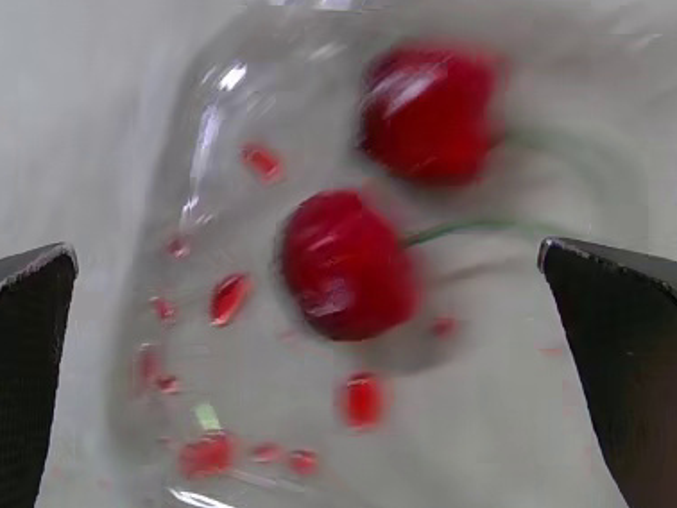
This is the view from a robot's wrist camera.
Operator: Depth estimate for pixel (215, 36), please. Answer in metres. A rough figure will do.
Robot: approximately 0.16 metres
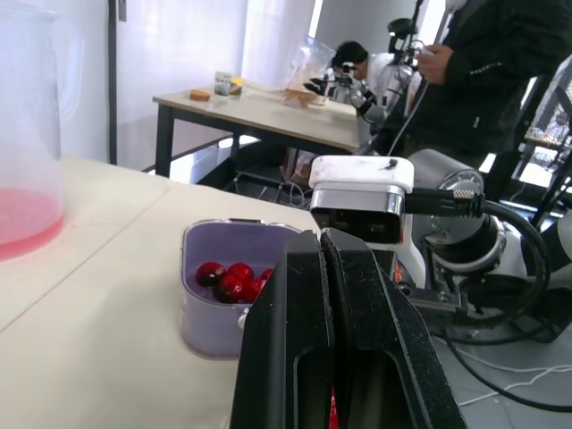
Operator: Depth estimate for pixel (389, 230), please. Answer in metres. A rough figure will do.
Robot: approximately 0.16 metres
